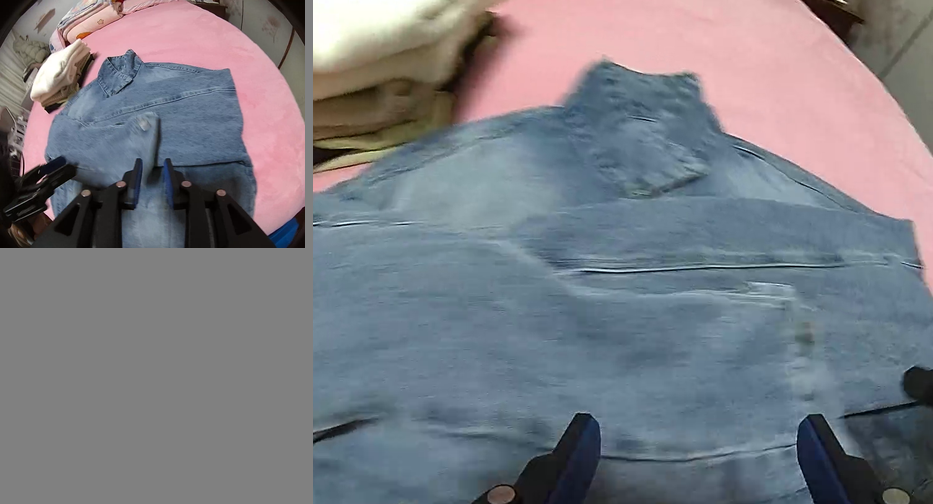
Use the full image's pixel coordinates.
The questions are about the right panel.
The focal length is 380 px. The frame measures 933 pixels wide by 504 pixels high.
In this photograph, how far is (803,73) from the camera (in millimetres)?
548

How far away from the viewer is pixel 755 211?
0.322 metres

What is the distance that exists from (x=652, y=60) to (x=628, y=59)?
0.106 ft

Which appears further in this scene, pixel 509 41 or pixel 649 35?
pixel 649 35

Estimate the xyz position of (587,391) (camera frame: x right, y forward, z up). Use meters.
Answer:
(-0.022, 0.207, -0.078)

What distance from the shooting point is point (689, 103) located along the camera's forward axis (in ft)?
1.173

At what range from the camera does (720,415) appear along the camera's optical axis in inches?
7.94

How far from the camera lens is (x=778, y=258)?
29.6 cm

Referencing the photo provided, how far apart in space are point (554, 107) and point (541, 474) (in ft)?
1.101

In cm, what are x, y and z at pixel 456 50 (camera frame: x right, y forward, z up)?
(-15.9, 29.0, 18.9)

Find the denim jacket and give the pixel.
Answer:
(585,301)

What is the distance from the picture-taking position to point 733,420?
0.200 meters

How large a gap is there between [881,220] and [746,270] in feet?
0.674

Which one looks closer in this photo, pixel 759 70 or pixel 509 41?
pixel 509 41

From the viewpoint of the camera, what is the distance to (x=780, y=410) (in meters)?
0.205

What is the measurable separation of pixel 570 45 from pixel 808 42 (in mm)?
534

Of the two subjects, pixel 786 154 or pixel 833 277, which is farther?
pixel 786 154

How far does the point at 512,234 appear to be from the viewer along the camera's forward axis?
266 mm
